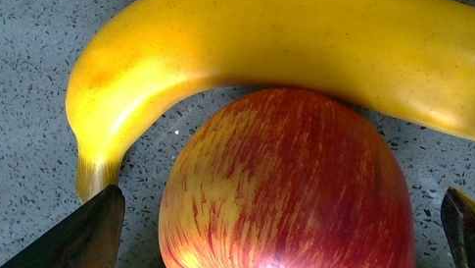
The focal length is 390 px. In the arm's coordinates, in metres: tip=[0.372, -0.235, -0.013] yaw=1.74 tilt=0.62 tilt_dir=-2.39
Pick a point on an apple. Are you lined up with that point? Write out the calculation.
Apple: at (286, 223)
Where the gripper would land if lowered vertically: (277, 199)
Error right in the image ≈ 0.006 m
Error up in the image ≈ -0.001 m
Image right, in the arm's axes = (cos(yaw), sin(yaw)) = (cos(1.74), sin(1.74)) = (-0.168, 0.986)
Image up, in the arm's axes = (-sin(yaw), cos(yaw)) = (-0.986, -0.168)
Move = error right × image right + error up × image up = 0.006 × (-0.168, 0.986) + (-0.001) × (-0.986, -0.168) = (0.000, 0.006) m
Target = tip + move = (0.372, -0.235) + (0.000, 0.006) = (0.372, -0.229) m
Distance to move = √(0.000² + 0.006²) = 0.006 m
Lined up (within 0.02 m)? 0.006 < 0.02, so yes
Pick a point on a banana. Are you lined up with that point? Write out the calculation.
Banana: at (462, 71)
Where the gripper would land if lowered vertically: (277, 199)
Error right in the image ≈ 0.045 m
Error up in the image ≈ 0.035 m
Image right, in the arm's axes = (cos(yaw), sin(yaw)) = (cos(1.74), sin(1.74)) = (-0.168, 0.986)
Image up, in the arm's axes = (-sin(yaw), cos(yaw)) = (-0.986, -0.168)
Move = error right × image right + error up × image up = 0.045 × (-0.168, 0.986) + 0.035 × (-0.986, -0.168) = (-0.042, 0.038) m
Target = tip + move = (0.372, -0.235) + (-0.042, 0.038) = (0.330, -0.197) m
Distance to move = √((-0.042)² + 0.038²) = 0.057 m
Lined up (within 0.02 m)? 0.057 ≥ 0.02, so no
